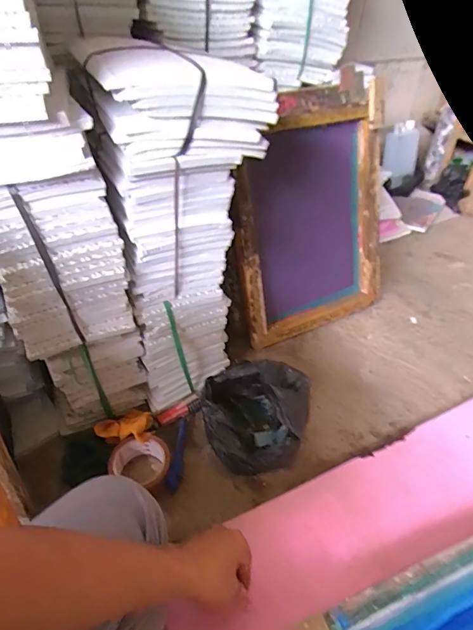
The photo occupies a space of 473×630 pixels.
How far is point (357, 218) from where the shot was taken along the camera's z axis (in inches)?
35.01

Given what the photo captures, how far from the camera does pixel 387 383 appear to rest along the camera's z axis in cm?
82.7

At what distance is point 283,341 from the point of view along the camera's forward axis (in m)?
0.89

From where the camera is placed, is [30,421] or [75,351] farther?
[30,421]

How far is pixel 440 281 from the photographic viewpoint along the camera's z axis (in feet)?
3.45

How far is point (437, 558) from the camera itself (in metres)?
0.53

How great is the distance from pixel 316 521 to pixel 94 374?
1.371 feet

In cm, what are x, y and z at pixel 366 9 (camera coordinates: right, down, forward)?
(32.6, -76.5, 101.1)

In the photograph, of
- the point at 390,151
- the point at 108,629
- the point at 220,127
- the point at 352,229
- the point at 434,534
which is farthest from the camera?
the point at 390,151

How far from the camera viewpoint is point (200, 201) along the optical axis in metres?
0.58

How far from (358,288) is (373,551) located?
56.6cm

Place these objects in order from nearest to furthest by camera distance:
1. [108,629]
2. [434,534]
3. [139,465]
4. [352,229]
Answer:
[108,629] < [434,534] < [139,465] < [352,229]

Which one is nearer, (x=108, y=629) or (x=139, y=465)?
(x=108, y=629)

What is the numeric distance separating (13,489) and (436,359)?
811mm

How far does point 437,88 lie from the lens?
4.037ft

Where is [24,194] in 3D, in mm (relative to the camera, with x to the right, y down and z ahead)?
(-243, -138, 463)

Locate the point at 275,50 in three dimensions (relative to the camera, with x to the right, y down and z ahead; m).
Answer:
(0.072, -0.491, 0.750)

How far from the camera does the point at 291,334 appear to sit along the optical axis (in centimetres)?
89.1

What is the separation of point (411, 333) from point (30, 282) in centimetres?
77.9

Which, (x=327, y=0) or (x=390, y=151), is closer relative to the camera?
(x=327, y=0)

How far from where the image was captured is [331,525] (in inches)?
24.38

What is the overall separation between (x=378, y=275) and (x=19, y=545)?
0.85m

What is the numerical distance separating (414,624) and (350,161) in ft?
2.52
